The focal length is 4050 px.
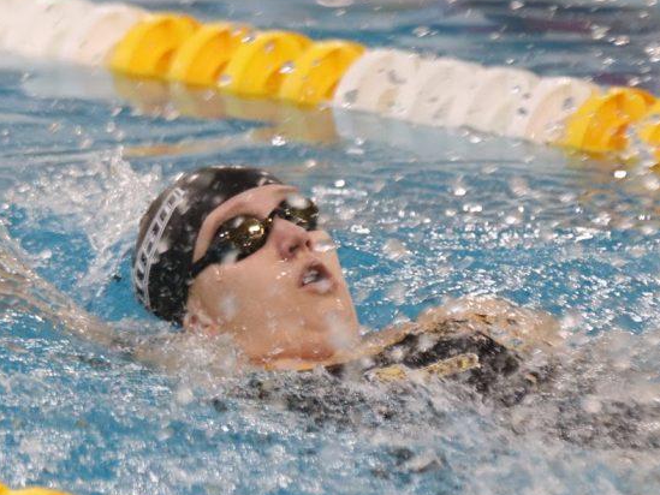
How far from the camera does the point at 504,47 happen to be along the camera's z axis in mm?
11272

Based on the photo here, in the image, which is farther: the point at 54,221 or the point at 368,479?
the point at 54,221

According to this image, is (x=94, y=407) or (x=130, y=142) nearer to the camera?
(x=94, y=407)

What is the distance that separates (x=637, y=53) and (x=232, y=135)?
56.4 inches

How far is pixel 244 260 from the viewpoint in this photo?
7.13 meters

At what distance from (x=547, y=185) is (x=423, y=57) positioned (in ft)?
5.05

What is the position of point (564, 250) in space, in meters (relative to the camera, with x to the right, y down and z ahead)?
(0.49, 0.01, 8.45)

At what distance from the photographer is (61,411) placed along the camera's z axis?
6850mm

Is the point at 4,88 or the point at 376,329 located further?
the point at 4,88

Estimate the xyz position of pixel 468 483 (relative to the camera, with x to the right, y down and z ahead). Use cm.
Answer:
(21, 35, 602)

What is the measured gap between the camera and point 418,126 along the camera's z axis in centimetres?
1031

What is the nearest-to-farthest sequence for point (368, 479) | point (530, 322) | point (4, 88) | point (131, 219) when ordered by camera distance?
1. point (368, 479)
2. point (530, 322)
3. point (131, 219)
4. point (4, 88)

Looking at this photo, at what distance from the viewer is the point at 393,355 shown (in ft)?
22.5

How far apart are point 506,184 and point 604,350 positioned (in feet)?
7.48

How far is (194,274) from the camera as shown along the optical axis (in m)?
7.25

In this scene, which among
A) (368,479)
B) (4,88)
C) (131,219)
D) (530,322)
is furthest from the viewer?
(4,88)

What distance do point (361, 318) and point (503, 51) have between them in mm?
3299

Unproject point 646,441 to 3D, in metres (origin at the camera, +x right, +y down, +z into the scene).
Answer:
(0.48, 0.30, 6.21)

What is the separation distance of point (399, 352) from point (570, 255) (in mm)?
1575

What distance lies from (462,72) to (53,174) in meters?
1.45

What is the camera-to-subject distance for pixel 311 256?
703 centimetres

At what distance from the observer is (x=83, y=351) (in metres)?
7.35

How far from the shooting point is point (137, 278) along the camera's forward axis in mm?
7543
